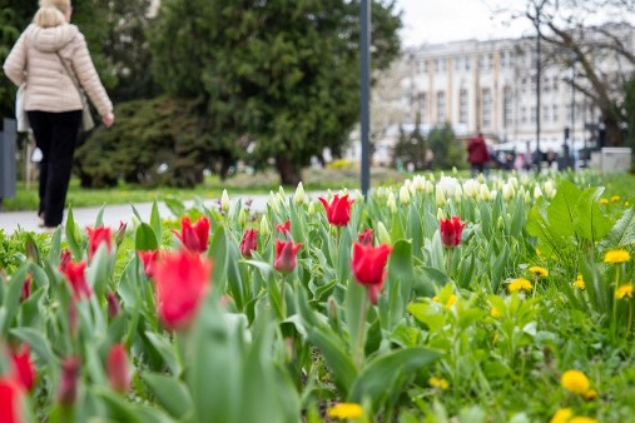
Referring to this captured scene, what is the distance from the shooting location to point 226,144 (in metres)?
23.6

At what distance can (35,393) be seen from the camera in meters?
2.31

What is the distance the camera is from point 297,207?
15.8ft

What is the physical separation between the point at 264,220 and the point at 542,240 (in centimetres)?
128

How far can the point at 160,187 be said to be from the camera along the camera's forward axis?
23584 mm

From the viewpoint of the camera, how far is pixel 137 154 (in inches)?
940

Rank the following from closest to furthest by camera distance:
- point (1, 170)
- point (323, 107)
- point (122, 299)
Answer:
point (122, 299), point (1, 170), point (323, 107)

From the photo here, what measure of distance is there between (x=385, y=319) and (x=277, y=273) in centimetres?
49

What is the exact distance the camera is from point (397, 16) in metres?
25.9

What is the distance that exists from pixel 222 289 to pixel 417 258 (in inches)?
36.5

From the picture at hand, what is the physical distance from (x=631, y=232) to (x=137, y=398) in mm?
2348

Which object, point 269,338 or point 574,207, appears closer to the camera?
point 269,338

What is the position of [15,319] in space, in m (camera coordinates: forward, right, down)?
(2.54, -0.81, 0.29)

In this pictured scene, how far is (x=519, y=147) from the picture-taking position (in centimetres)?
7531

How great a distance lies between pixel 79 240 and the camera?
3796 millimetres

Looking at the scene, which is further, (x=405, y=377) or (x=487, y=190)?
(x=487, y=190)

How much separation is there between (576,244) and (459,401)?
72.9 inches

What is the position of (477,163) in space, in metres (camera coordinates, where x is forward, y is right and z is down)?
(25.81, 4.29, -1.29)

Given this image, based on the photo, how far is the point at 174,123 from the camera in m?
24.4

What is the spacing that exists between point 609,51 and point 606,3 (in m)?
7.72

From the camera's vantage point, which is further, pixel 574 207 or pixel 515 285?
pixel 574 207

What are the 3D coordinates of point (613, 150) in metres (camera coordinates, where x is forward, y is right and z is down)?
(29.38, 8.98, -1.84)

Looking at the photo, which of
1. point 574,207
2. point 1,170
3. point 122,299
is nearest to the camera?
point 122,299
